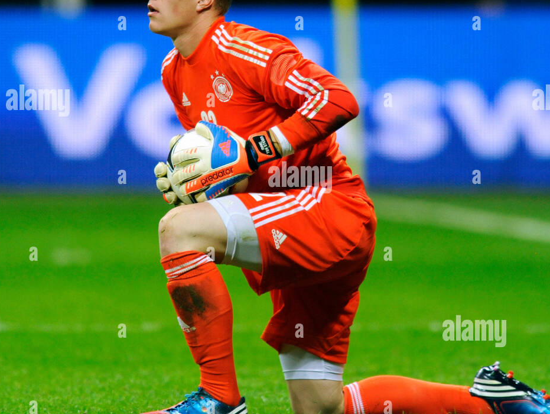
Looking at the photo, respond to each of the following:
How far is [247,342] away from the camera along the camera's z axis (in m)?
6.82

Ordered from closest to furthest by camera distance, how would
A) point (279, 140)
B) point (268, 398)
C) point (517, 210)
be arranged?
point (279, 140) < point (268, 398) < point (517, 210)

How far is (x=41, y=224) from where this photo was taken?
39.7 ft

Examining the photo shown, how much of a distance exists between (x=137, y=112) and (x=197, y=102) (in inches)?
372

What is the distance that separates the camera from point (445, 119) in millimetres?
14374

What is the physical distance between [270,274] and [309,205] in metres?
0.32

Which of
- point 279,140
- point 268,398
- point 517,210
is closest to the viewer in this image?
point 279,140

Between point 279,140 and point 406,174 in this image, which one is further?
point 406,174

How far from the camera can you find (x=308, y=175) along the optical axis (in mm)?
4678

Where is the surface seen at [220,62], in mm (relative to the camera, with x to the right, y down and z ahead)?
(-229, -601, 4631)

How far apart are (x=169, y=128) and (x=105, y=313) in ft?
21.4

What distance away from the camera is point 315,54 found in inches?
570

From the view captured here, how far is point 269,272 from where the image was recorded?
4385 mm

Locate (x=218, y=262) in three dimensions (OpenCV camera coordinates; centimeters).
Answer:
(-22, 22, 440)

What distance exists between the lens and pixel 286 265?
173 inches

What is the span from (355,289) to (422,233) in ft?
23.0

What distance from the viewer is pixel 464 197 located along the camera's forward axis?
580 inches

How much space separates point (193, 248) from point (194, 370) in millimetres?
1796

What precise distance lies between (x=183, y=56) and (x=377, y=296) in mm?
4080

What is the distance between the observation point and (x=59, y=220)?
12.4m

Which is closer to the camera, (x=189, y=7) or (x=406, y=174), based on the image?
(x=189, y=7)

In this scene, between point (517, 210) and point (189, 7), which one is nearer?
point (189, 7)

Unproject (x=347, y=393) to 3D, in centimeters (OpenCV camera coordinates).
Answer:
(32, 82, 487)
